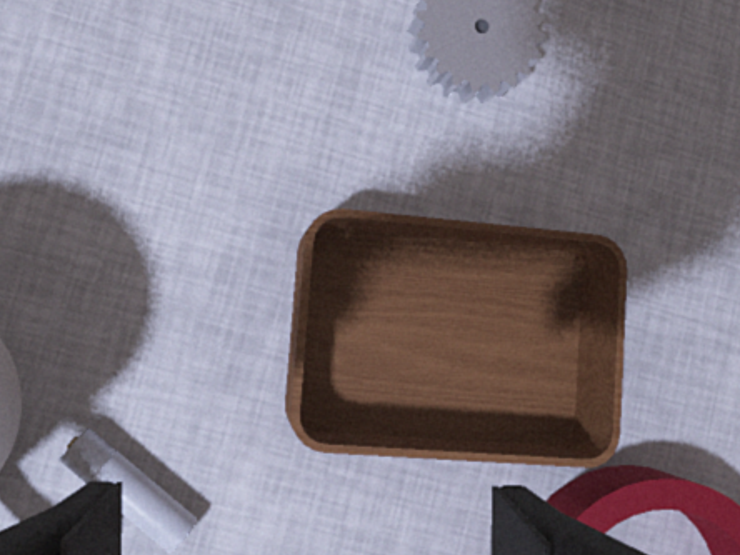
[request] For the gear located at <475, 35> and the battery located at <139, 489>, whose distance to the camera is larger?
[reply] I'd go with the gear.
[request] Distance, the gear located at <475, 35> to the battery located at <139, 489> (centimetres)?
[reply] Roughly 20.5 centimetres.
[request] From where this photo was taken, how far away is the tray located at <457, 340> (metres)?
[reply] Roughly 0.255 metres.
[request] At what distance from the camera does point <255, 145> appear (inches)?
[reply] Around 9.8 inches.
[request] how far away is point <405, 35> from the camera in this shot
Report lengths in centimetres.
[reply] 26.3 centimetres.
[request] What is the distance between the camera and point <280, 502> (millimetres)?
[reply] 240 millimetres from the camera.
